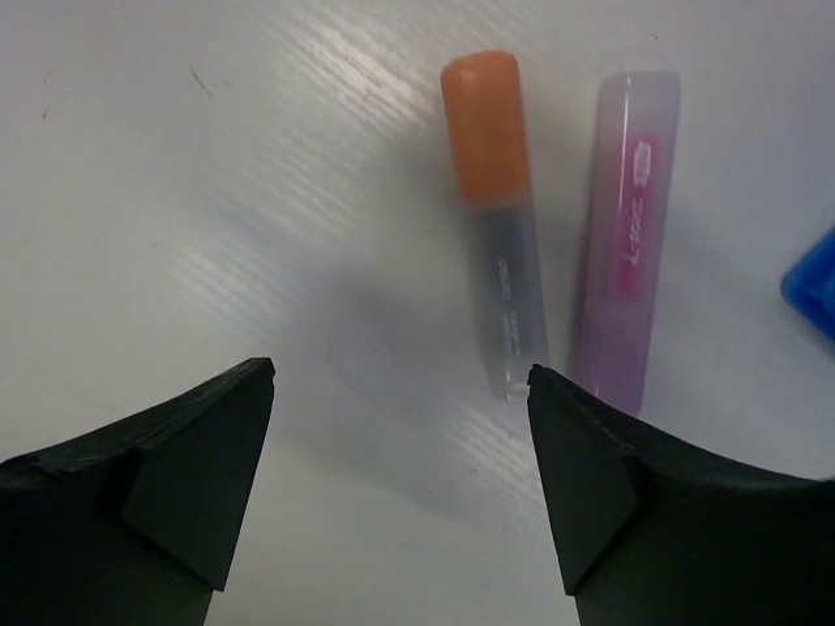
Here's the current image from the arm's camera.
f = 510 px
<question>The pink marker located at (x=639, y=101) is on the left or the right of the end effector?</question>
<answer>Right.</answer>
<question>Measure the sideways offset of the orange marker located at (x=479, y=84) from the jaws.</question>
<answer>Right by 24 mm.</answer>
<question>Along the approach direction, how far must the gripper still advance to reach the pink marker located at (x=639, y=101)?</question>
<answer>Approx. 73 mm.</answer>
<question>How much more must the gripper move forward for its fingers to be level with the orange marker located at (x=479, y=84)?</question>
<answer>Approx. 70 mm.</answer>
